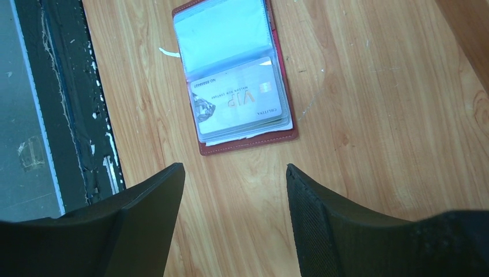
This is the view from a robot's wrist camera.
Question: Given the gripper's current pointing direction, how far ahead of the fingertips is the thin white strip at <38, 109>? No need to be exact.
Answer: 18 centimetres.

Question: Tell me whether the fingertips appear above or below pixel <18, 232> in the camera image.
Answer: Above.

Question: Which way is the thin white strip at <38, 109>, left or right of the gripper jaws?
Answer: Left.

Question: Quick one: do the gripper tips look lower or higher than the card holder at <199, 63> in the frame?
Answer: Lower.

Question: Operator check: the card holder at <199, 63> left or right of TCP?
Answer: Left.

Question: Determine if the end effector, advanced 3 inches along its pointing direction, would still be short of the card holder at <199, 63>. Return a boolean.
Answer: True

